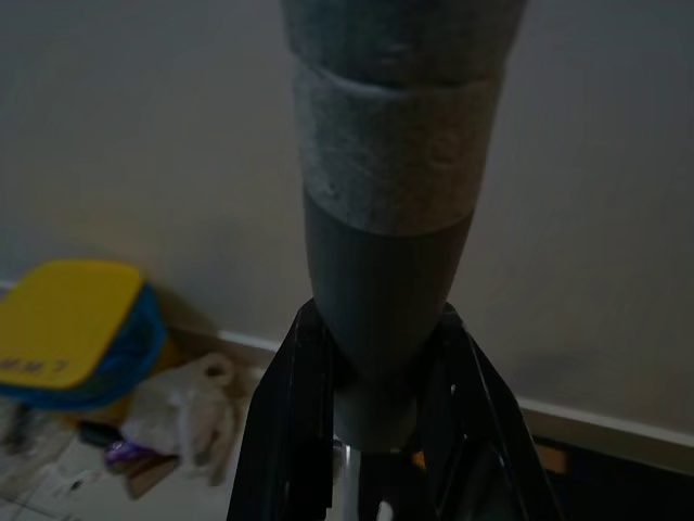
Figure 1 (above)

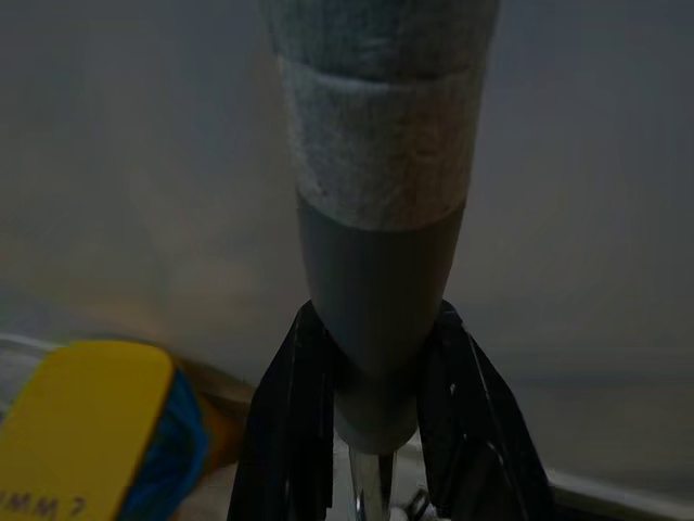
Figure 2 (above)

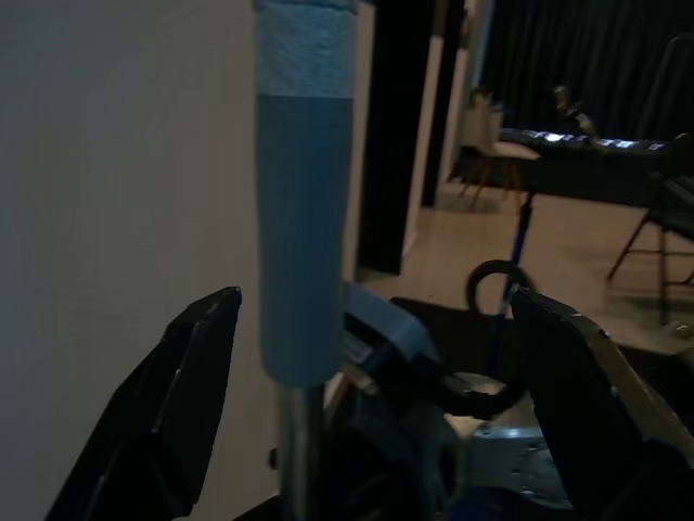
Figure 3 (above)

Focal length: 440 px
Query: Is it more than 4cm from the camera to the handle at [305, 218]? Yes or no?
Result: Yes
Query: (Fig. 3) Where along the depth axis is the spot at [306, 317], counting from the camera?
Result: Roughly 10.0cm.
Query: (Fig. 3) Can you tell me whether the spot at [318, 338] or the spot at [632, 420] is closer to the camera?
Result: The spot at [632, 420] is closest.
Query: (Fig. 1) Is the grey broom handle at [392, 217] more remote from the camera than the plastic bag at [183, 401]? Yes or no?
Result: No
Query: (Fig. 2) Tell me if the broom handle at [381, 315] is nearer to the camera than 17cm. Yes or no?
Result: Yes
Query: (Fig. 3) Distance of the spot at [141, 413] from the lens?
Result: It's 6.6cm away.
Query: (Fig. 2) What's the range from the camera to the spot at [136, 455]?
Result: The depth is 52.0cm.
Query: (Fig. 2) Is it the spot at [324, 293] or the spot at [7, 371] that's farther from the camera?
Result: The spot at [7, 371] is deeper.
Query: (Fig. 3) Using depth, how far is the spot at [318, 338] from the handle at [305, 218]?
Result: It comes to 2.9cm.
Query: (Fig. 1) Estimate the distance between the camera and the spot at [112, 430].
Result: It's roughly 80.6cm from the lens.
